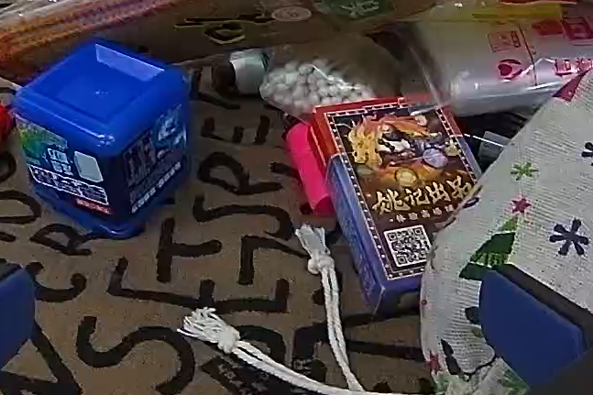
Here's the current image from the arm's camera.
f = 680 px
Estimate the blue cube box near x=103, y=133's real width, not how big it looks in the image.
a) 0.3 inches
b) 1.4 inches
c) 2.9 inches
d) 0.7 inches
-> c
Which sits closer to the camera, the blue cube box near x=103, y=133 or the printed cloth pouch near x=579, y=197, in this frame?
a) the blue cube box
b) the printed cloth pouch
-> b
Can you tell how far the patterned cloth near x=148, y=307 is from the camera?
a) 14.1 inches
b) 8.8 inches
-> b
